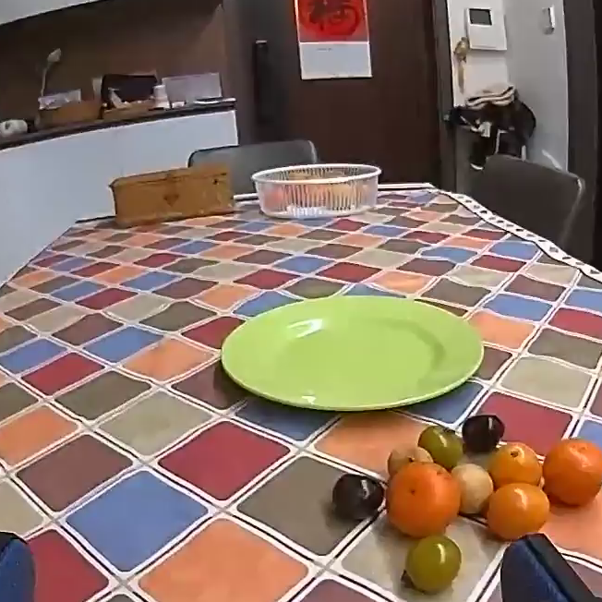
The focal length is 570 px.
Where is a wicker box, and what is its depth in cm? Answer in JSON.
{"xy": [184, 192], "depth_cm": 111.2}
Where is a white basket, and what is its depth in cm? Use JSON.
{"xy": [292, 192], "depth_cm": 103.6}
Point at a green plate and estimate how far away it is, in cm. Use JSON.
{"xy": [343, 351], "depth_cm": 49.7}
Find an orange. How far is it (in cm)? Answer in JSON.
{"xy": [420, 492], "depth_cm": 28.3}
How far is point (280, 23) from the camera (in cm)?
221.6
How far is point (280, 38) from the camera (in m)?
2.251
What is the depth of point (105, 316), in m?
0.640
